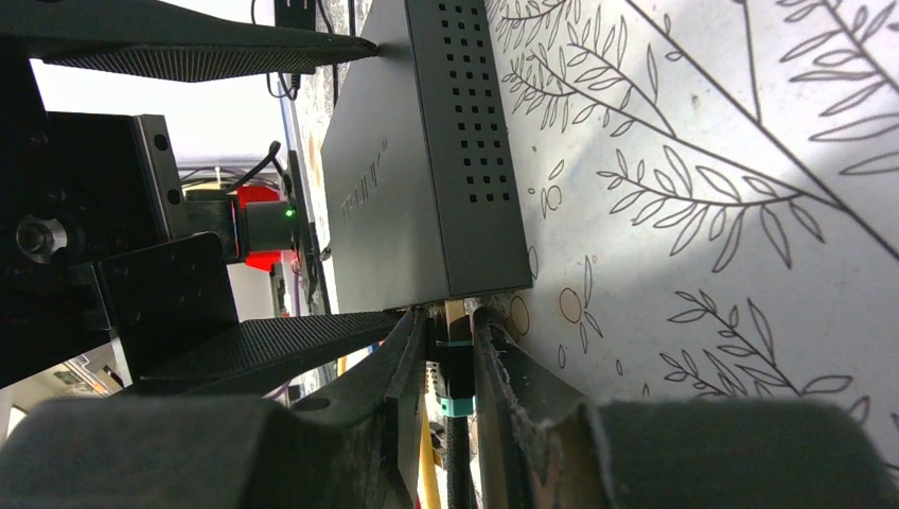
Operator: Give the straight-line distance between the black plug at [451, 371] and the tool tip. In centimeters, please.
Robot: The black plug at [451, 371] is located 2.1 centimeters from the end effector's fingertips.
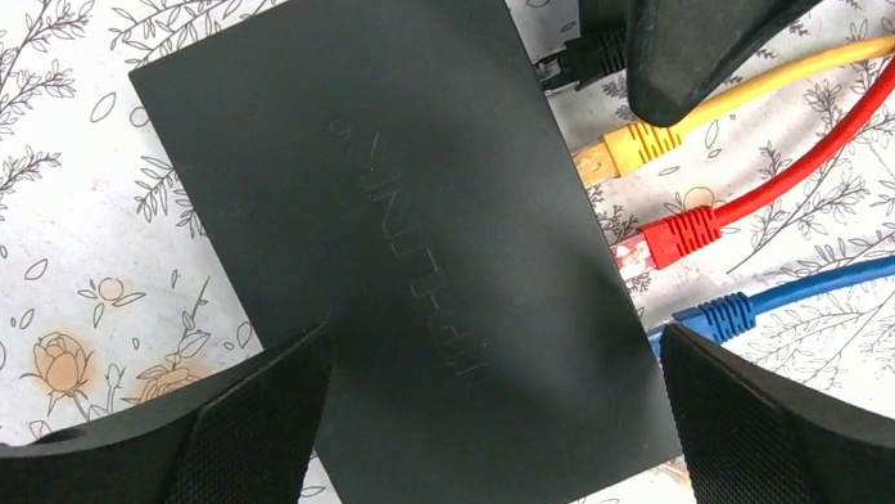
Operator: Give the straight-line distance between the black plug and the tool tip. In centimeters, please.
Robot: The black plug is located 7.9 centimeters from the end effector's fingertips.
